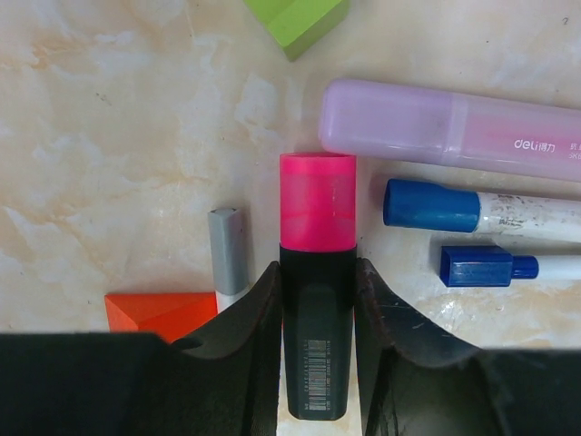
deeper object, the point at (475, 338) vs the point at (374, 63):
The point at (475, 338)
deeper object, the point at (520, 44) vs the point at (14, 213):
The point at (14, 213)
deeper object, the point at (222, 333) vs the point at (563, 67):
The point at (563, 67)
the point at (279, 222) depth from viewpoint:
149 millimeters
